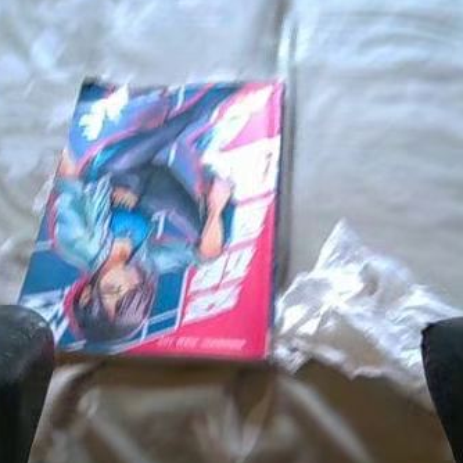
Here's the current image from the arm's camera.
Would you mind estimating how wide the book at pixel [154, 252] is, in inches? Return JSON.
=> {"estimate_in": 5.9}
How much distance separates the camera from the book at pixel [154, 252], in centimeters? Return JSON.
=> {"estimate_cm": 34.4}
